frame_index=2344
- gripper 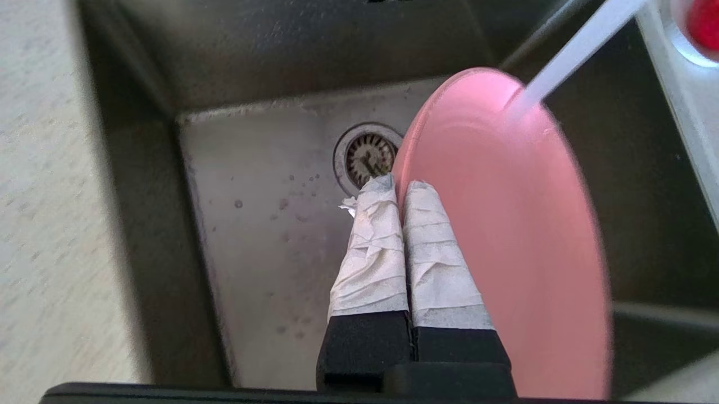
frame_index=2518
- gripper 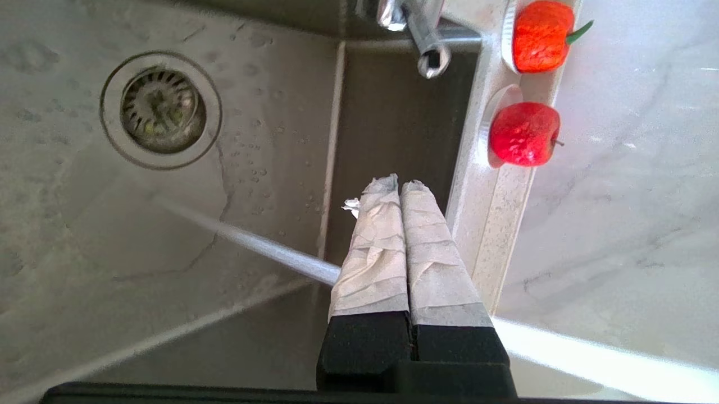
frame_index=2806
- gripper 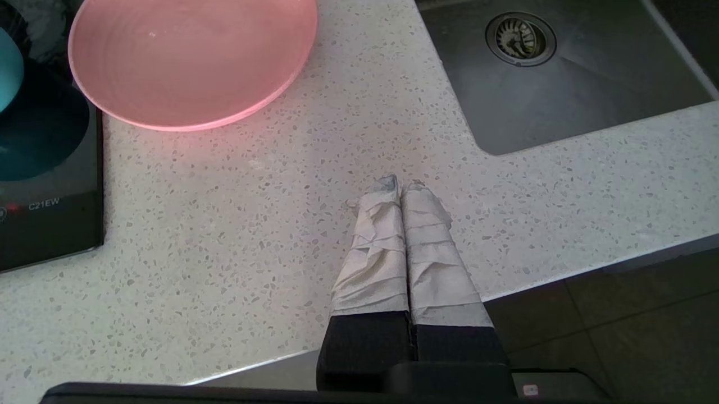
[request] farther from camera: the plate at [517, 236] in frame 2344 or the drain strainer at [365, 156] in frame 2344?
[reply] drain strainer
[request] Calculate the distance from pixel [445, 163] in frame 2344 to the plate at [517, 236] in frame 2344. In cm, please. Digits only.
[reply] 6.4
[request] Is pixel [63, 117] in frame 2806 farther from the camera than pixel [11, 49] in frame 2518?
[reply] Yes
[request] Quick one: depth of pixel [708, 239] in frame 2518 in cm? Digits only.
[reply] 39.8
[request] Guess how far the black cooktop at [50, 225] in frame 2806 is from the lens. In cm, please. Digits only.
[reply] 26.9
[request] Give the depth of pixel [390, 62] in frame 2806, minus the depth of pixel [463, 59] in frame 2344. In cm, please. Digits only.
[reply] -16.4
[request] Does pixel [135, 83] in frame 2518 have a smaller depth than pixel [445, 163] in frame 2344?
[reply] No
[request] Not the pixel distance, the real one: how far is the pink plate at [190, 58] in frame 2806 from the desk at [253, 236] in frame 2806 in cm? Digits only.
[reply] 17.0
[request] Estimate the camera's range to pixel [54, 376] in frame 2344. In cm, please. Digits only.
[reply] 18.5
